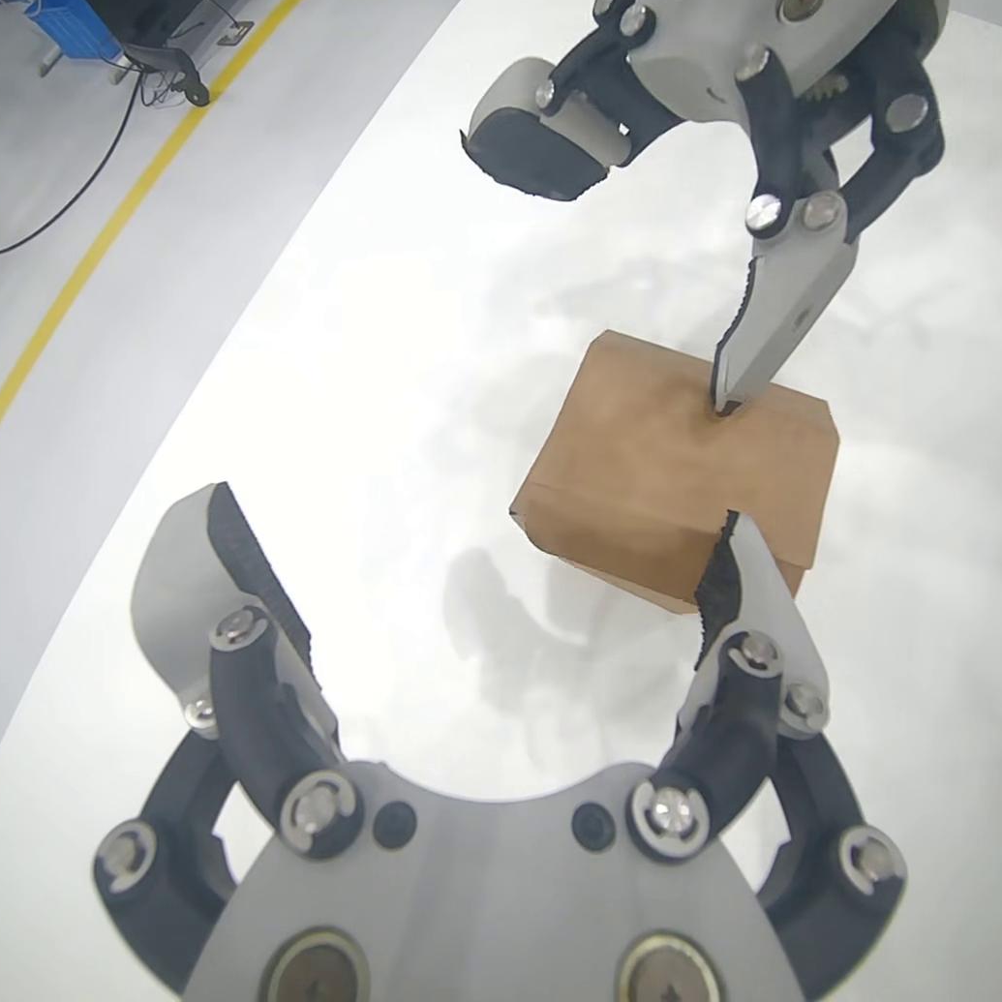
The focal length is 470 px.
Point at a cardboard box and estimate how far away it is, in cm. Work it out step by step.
Pixel: (632, 485)
Endpoints: (549, 437), (819, 530)
Apparent size = sqrt((819 - 549)^2 + (530 - 437)^2) = 286 px
Physical size: about 8.5 cm
Depth = focal length * physical size / apparent size = 470 * 8.5 / 286 = 14.0 cm
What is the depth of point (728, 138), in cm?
28.2
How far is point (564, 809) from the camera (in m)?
0.06
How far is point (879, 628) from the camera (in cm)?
21.0
